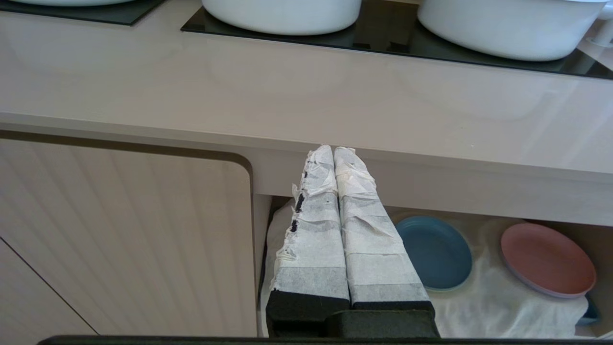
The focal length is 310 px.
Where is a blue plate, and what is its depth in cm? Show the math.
Position in the image: (433, 251)
Endpoints: (421, 216), (456, 286)
Size in the image = √((456 − 421)² + (286 − 216)²) = 78 px
Physical size ≈ 18.3 cm
Distance from the camera = focal length × physical size ÷ size in the image = 310 × 18.3 ÷ 78 = 72.7 cm
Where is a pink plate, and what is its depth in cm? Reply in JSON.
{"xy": [548, 259], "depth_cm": 76.8}
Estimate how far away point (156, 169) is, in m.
0.372
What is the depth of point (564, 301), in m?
0.698
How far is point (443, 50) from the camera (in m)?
0.578
